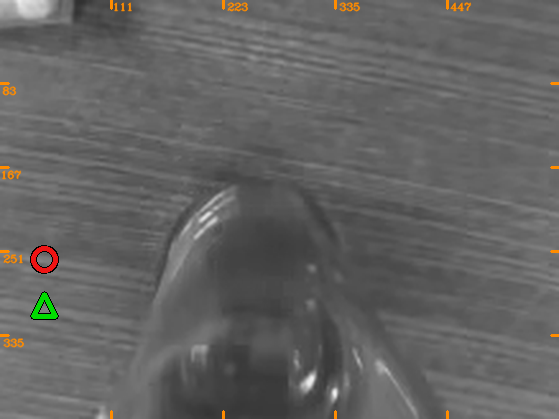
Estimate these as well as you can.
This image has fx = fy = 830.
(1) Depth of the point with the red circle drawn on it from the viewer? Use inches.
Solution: 8.0
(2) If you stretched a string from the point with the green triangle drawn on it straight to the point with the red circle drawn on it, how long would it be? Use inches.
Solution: 0.5
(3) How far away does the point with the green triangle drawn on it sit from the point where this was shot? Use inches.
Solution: 8.1
